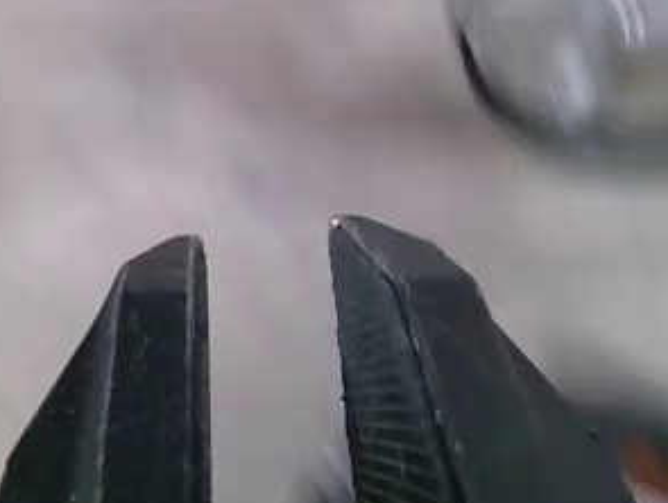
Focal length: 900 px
Measured from the camera, the point at (542, 320) is 7.6 inches away.
Measured from the camera, the point at (542, 177) is 8.5 inches away.
Measured from the camera, the point at (635, 350) is 7.3 inches away.
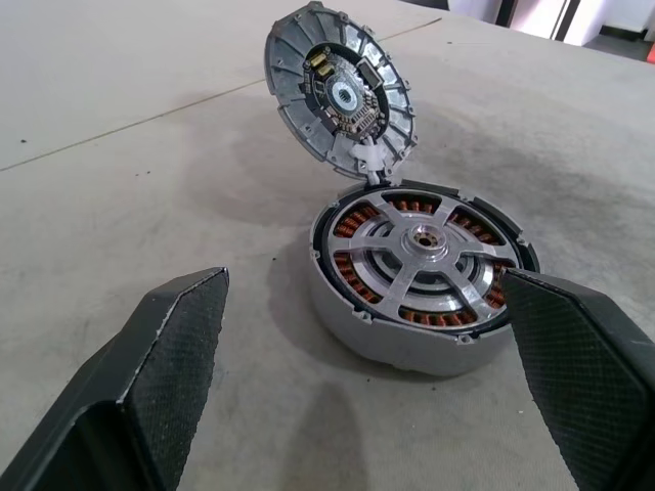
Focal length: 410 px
Measured from the camera, the point at (201, 129) is 11.0 inches away.
Measured from the camera, the point at (316, 417) is 5.5 inches away.
Measured from the camera, the point at (329, 15) is 8.0 inches away.
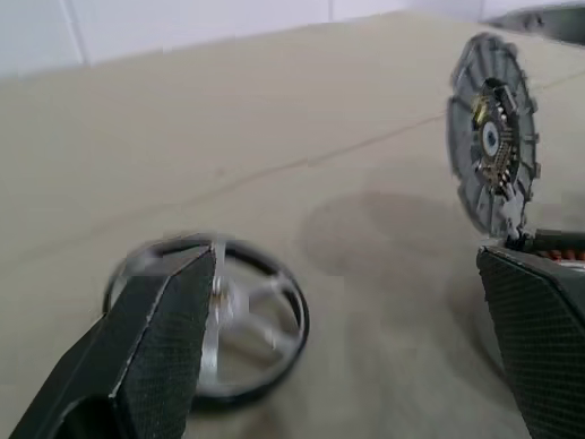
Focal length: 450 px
Measured from the camera, the point at (178, 221) is 10.9 inches away.
Measured from the camera, the point at (501, 63) is 7.3 inches away.
Measured from the camera, the point at (471, 407) is 6.7 inches away.
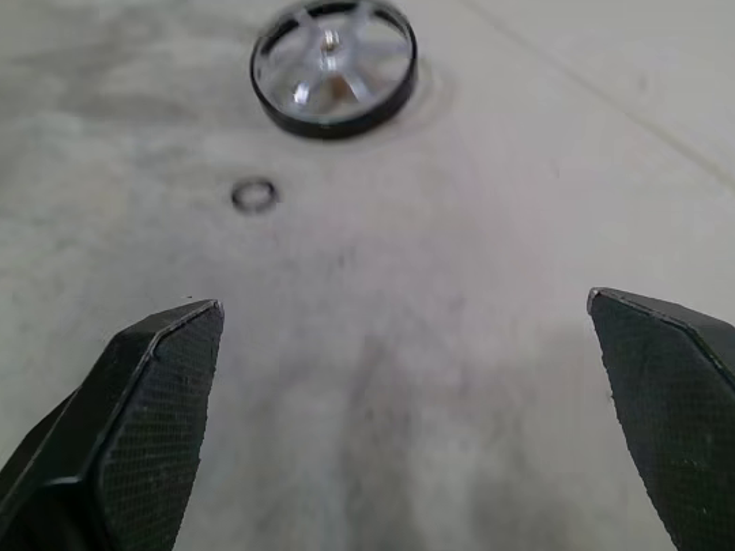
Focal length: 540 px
Measured from the camera, the point at (121, 445) is 2.4 inches away.
Measured from the camera, the point at (338, 82) is 10.5 inches away.
Measured from the camera, the point at (237, 131) is 10.3 inches away.
